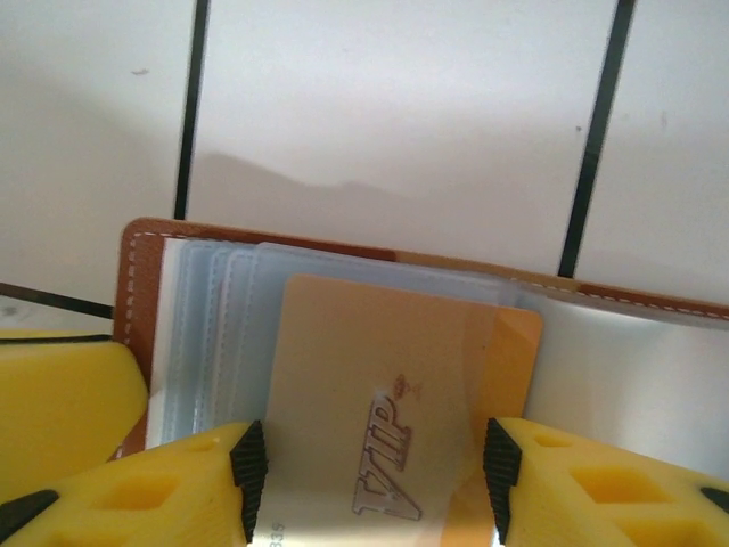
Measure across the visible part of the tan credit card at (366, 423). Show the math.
Actual span ~ 4.5 cm
Opposite edges: (268, 407), (483, 442)
Span in pixels = sqrt((483 - 268)**2 + (442 - 407)**2) = 218 px
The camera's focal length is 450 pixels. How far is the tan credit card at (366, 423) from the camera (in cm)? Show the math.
Distance = focal length * actual span / span in pixels = 450 * 4.5 / 218 = 9.3 cm
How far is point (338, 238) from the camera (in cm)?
11.4
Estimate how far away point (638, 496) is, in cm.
6.8
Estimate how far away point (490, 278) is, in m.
0.10
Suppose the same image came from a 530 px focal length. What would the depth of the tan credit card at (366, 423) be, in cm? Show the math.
Distance = focal length * actual span / span in pixels = 530 * 4.5 / 218 = 10.9 cm
